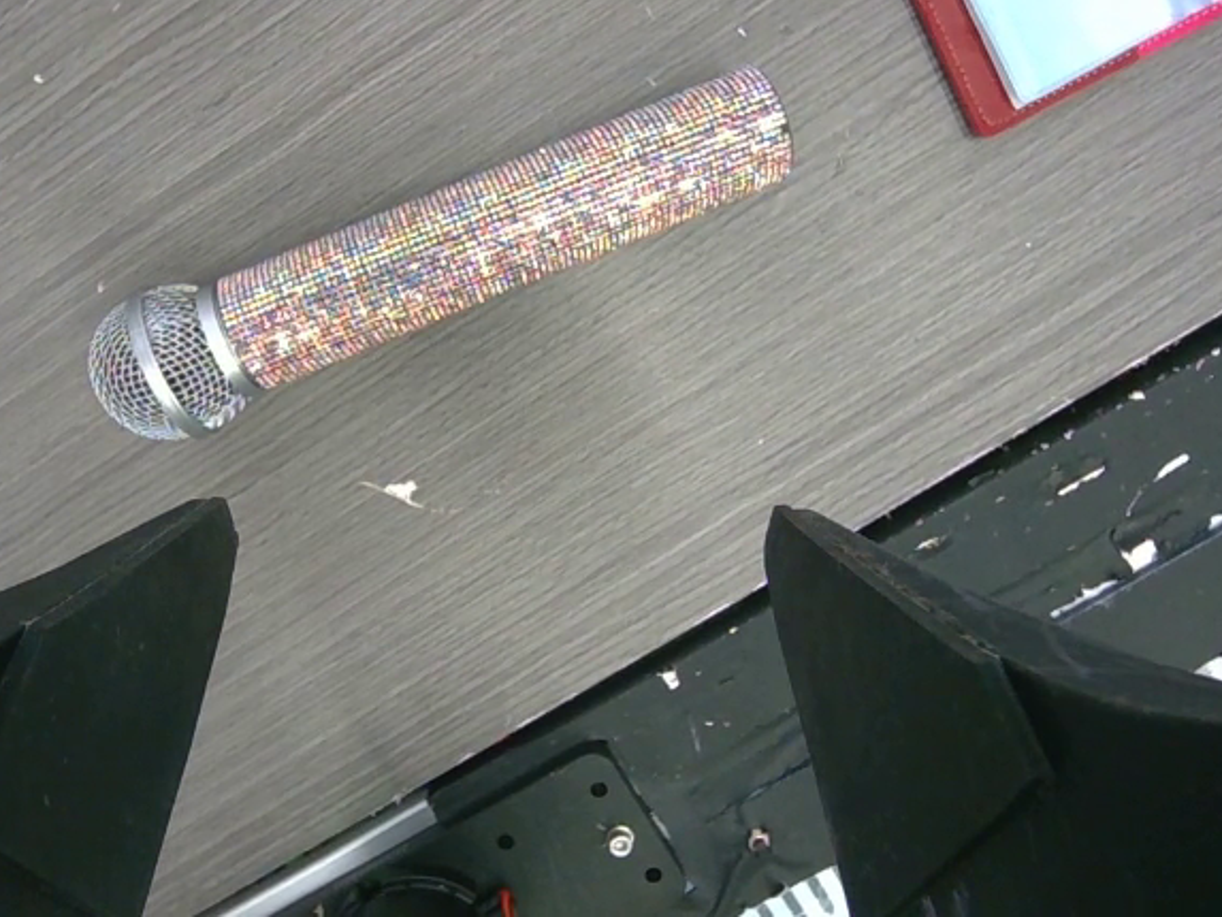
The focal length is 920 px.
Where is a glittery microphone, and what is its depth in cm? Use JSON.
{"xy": [197, 346], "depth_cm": 27.9}
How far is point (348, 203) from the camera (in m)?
0.319
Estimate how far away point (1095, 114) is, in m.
0.315
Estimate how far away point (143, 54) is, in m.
0.313
